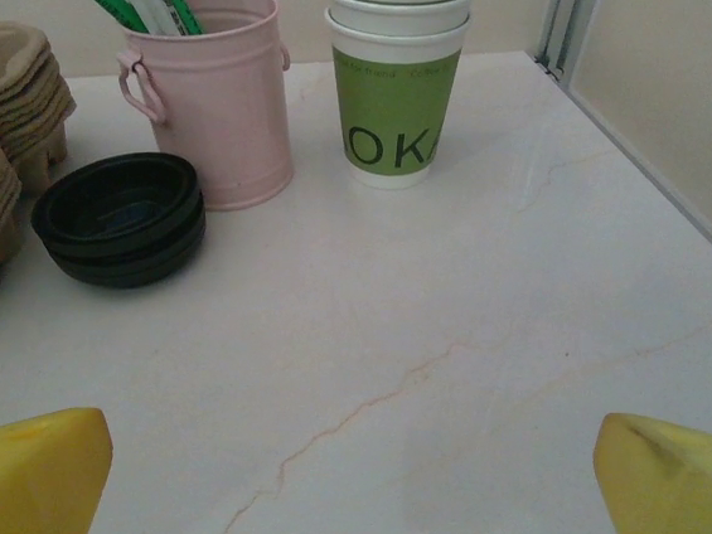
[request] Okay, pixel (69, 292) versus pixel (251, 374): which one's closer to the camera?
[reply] pixel (251, 374)
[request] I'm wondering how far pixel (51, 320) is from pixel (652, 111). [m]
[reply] 0.495 meters
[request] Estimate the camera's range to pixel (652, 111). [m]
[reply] 0.442 meters
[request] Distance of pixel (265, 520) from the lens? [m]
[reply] 0.194 meters
